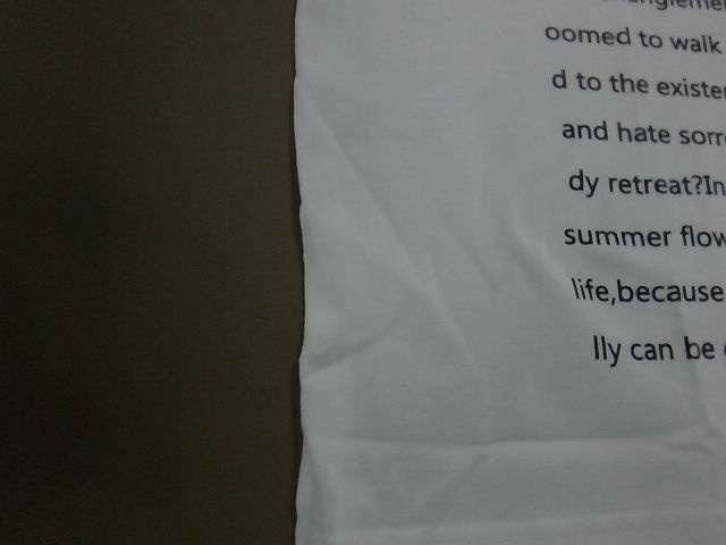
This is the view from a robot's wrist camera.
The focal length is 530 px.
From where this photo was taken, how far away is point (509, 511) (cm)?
Point (509, 511) sits about 18.5 centimeters away.

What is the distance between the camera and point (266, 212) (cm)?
About 19.5 centimeters from the camera.

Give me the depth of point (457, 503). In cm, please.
About 18.3 centimeters from the camera.

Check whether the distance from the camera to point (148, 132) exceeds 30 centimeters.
No

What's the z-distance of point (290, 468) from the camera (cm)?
Estimated at 18.0 centimeters.

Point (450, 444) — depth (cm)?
The depth is 18.7 centimeters.

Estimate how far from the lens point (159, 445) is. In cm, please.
17.5 centimeters or so.

